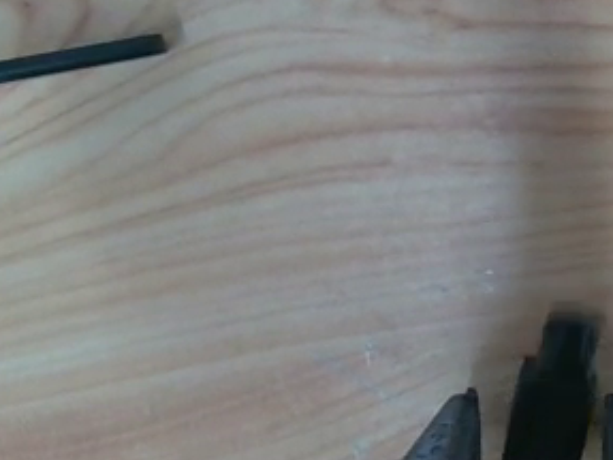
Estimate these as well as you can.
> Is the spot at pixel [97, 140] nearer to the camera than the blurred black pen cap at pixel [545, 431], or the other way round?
the blurred black pen cap at pixel [545, 431]
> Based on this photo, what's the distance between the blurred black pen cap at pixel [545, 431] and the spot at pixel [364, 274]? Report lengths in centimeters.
About 3.9 cm apart.
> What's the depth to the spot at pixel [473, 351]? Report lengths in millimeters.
Somewhere near 151 mm.
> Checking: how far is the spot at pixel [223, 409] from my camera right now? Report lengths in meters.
Maybe 0.171 m.
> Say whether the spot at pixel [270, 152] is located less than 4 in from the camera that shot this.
No
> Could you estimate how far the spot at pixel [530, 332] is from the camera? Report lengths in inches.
About 5.8 in.
